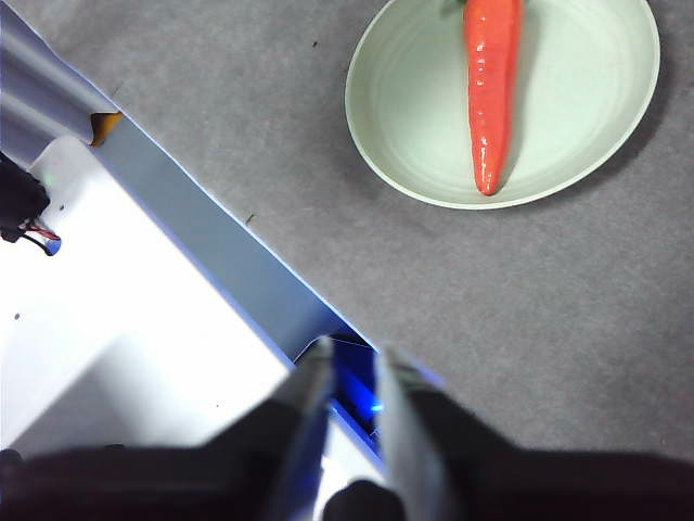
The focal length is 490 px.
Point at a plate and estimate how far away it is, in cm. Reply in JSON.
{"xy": [413, 129], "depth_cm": 35.4}
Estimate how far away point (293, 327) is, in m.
1.114
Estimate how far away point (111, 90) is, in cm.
47.3
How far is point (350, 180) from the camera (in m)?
0.362
